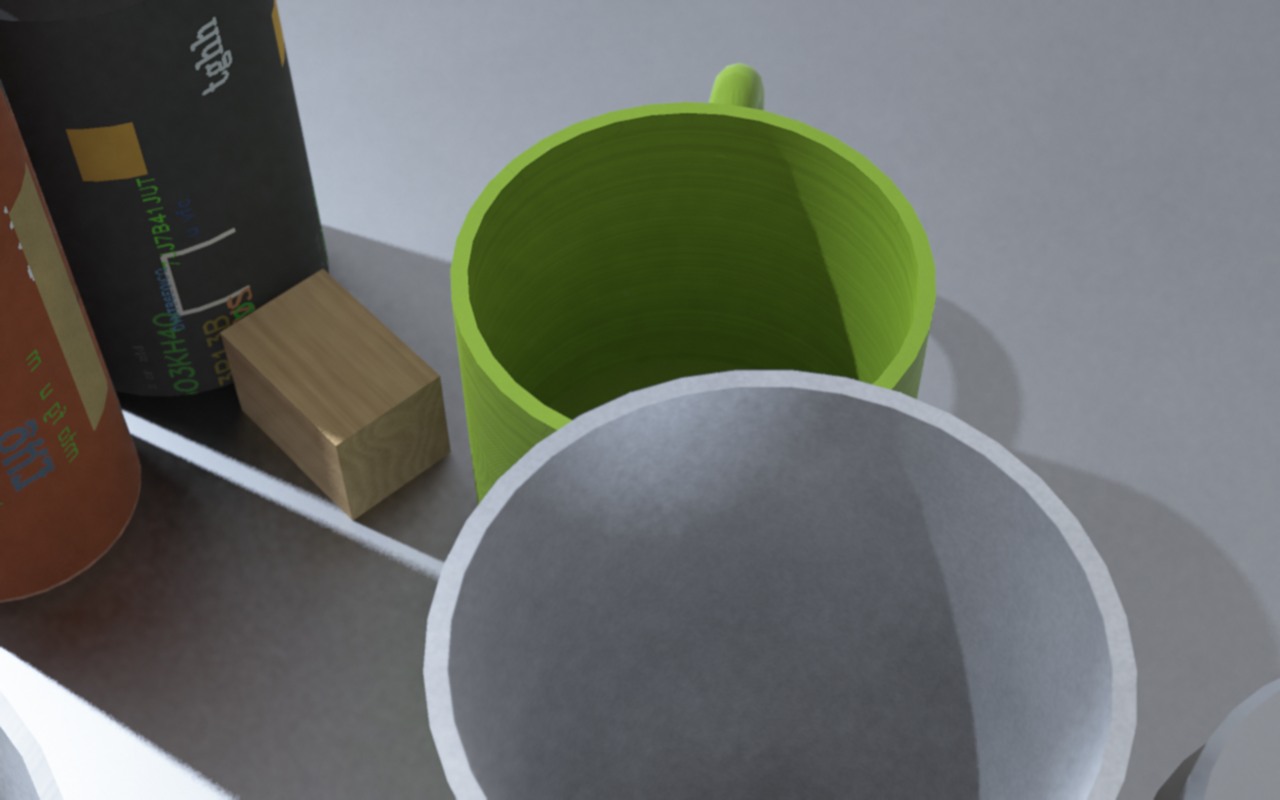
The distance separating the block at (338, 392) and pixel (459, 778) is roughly 16.2 cm.
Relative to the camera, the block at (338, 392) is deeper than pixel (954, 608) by 9.9 cm.
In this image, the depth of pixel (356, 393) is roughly 36.9 cm.
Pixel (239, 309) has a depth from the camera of 38.2 cm.
